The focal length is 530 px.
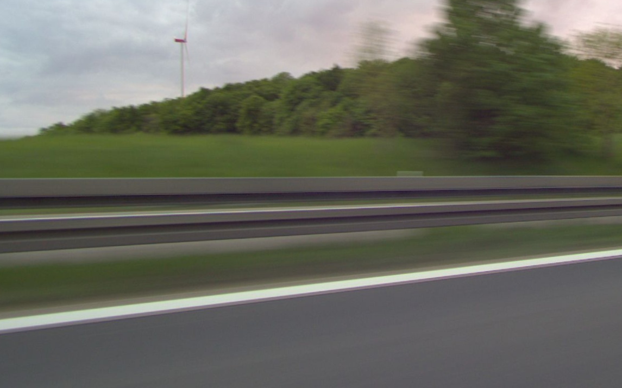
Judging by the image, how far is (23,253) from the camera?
5946 mm

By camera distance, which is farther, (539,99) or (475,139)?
(475,139)

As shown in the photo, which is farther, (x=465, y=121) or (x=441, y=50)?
(x=465, y=121)

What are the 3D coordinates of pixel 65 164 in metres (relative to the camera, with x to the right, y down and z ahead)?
(-9.41, -1.17, 22.72)

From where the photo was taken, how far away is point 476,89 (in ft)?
103

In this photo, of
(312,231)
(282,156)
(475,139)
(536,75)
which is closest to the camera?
(312,231)

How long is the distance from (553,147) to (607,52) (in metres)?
10.1

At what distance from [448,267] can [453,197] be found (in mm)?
3445

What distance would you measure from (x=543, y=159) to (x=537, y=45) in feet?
24.4

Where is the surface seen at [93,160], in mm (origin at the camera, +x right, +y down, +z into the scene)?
(-8636, -1338, 23338)

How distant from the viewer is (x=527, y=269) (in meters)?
6.80

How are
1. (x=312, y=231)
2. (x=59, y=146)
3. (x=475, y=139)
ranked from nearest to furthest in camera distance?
(x=312, y=231) → (x=59, y=146) → (x=475, y=139)

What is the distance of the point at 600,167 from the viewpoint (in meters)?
33.7

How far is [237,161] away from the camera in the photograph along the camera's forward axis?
25420mm

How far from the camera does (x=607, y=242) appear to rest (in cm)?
888

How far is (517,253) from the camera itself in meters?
7.72

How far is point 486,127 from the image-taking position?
1314 inches

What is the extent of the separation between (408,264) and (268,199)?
2652 millimetres

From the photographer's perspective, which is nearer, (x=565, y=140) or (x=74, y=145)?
(x=74, y=145)

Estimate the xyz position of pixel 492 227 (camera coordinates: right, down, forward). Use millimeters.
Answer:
(3116, 555, 8867)

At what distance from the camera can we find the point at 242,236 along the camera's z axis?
666 cm

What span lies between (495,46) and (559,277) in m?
29.9

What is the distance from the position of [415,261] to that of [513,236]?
2.38 metres
